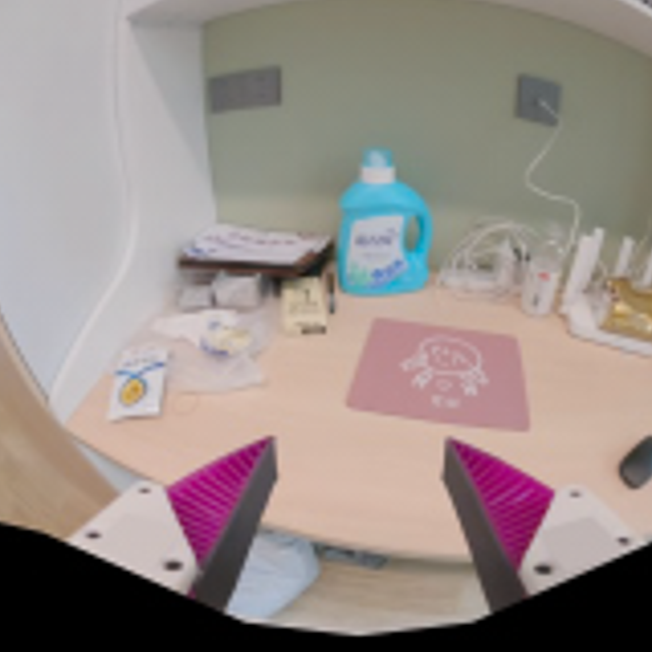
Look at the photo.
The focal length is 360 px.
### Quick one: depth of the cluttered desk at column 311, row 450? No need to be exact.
It's roughly 43 centimetres from the lens.

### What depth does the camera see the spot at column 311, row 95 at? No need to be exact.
It's 61 centimetres away.

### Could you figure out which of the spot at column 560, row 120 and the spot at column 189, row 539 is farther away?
That would be the spot at column 560, row 120.

